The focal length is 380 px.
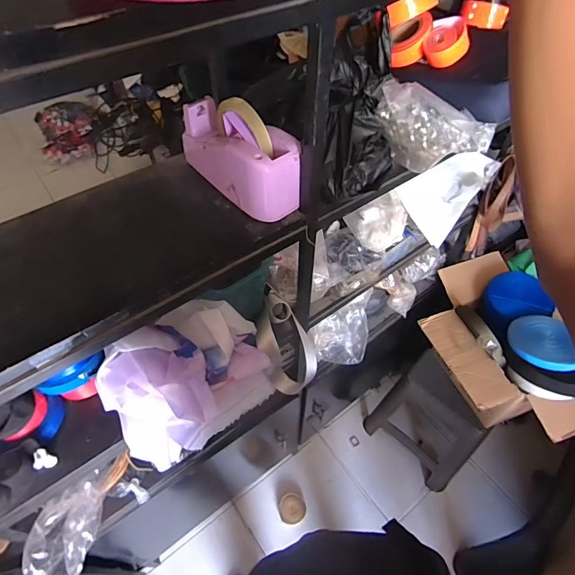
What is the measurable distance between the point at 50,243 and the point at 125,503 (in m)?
0.569

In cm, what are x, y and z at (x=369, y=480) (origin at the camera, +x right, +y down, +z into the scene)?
(30.6, 71.9, 143.5)

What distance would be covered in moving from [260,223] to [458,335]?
0.712 metres

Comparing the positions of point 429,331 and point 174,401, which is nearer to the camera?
point 174,401

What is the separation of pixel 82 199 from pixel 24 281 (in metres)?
0.155

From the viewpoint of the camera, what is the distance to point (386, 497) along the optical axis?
4.593ft

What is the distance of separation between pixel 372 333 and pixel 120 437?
0.682 metres

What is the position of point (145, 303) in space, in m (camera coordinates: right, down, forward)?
(-0.165, 0.018, 0.448)

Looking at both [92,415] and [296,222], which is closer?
[296,222]

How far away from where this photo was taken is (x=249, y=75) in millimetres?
1116

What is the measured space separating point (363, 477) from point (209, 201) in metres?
1.288

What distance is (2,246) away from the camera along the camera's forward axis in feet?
1.583

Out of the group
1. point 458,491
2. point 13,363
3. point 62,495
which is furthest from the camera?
point 458,491

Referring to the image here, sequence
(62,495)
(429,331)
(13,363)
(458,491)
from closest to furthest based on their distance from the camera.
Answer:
1. (13,363)
2. (62,495)
3. (429,331)
4. (458,491)

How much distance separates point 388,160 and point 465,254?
0.657m

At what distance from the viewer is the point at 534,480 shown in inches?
55.28

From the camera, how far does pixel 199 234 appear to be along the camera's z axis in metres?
0.504

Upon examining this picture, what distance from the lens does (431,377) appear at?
1171 millimetres

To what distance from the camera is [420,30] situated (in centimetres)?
51.9

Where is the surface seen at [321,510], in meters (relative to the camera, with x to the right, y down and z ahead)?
(0.117, 0.780, 1.343)

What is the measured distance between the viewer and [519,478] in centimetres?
141.6

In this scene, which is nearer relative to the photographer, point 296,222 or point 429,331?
point 296,222

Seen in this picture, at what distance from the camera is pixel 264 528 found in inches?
51.65
